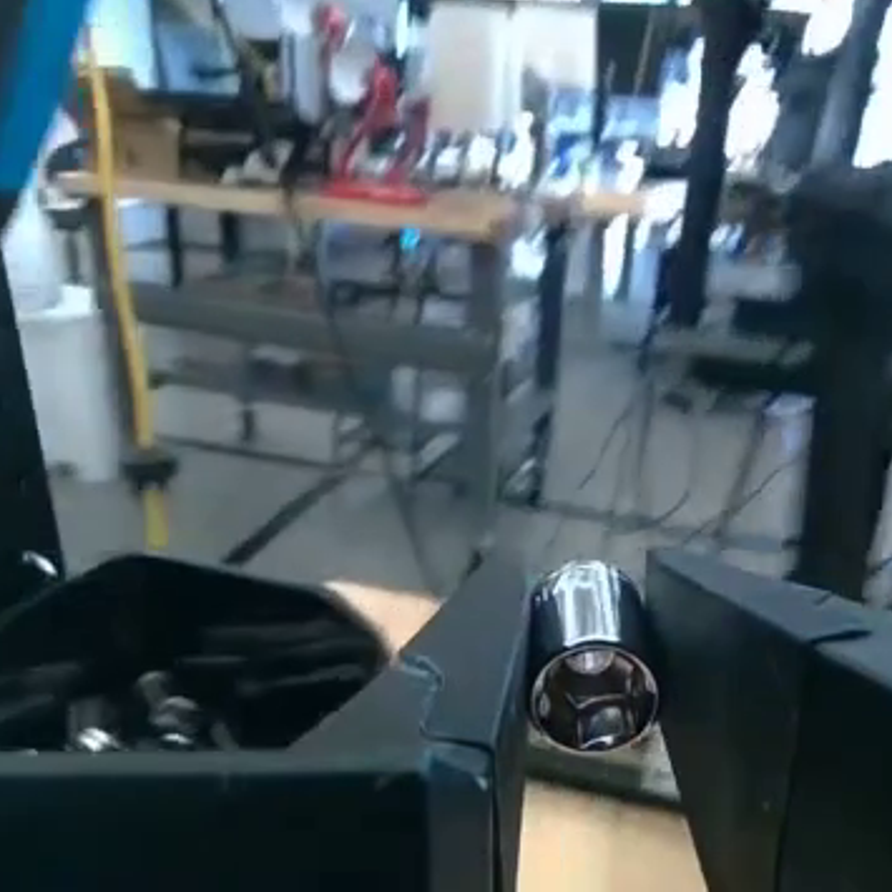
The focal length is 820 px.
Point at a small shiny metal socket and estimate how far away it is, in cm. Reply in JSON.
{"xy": [589, 689], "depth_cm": 8.9}
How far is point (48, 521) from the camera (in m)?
0.258
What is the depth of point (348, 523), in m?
2.543
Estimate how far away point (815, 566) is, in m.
0.442
